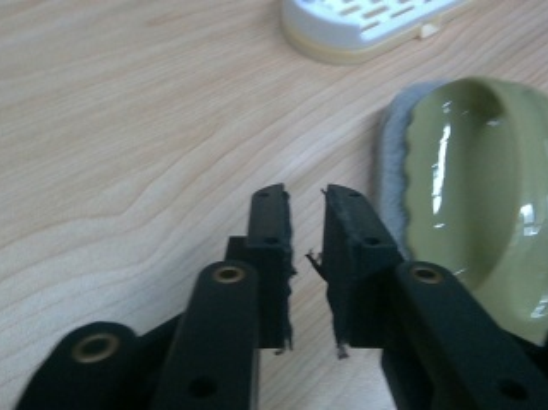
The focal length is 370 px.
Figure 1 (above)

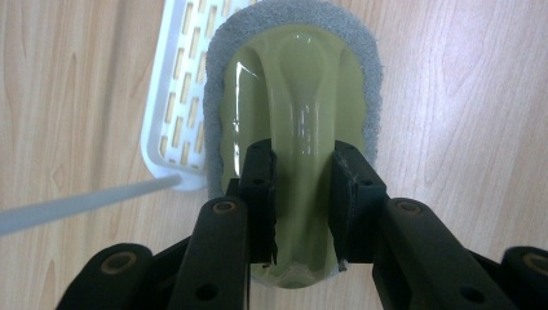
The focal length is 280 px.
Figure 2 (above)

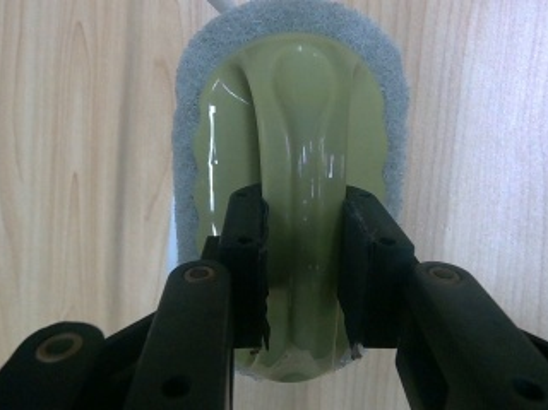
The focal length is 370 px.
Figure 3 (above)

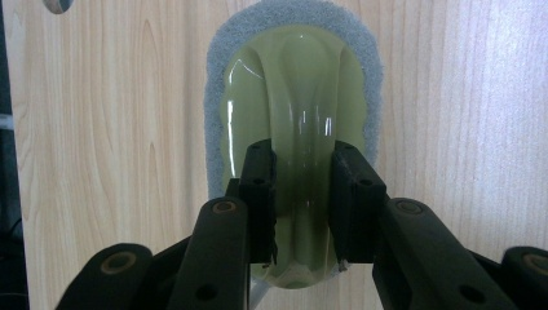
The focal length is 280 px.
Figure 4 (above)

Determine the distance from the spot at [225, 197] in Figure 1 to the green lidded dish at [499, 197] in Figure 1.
Looks like 10.8 centimeters.

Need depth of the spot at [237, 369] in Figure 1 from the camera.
Around 5.1 centimeters.

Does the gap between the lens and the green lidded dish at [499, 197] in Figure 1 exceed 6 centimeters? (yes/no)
Yes

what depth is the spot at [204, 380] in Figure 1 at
5.0 centimeters or so.

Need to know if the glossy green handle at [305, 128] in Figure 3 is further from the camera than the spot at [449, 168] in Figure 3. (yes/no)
No

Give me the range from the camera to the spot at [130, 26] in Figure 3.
I'd estimate 22.6 centimeters.

